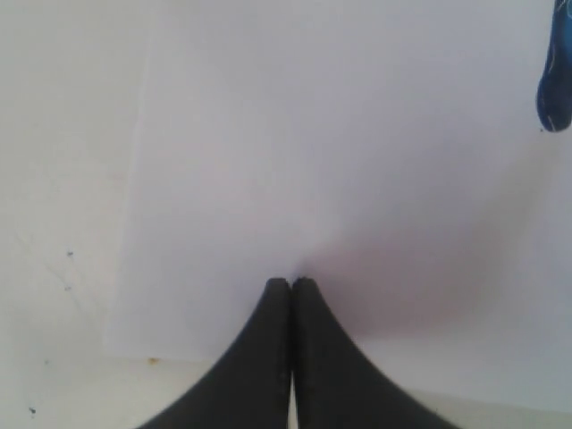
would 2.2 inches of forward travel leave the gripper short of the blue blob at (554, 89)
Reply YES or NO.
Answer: NO.
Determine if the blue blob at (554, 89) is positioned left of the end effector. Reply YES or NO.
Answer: NO.
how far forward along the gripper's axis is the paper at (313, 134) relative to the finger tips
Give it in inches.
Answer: 1.0 inches.
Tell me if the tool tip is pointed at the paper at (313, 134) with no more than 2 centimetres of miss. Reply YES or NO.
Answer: NO.
